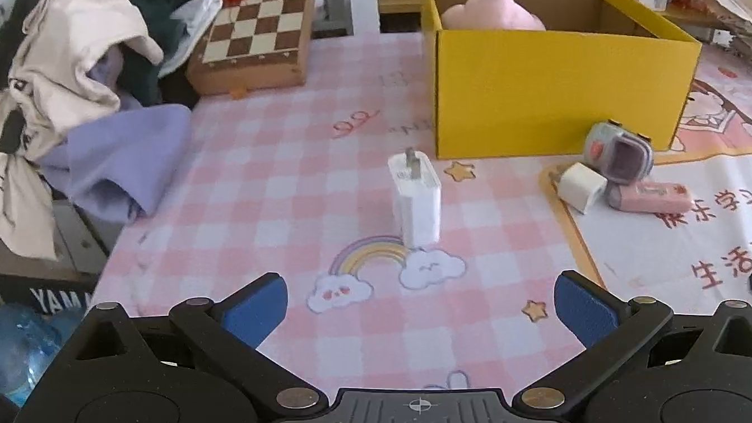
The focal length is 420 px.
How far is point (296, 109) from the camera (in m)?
0.44
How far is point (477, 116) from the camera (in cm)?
33.9
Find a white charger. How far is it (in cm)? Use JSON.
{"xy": [416, 183], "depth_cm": 26.6}
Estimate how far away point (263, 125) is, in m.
0.41
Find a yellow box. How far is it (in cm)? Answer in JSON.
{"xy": [509, 92], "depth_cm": 32.5}
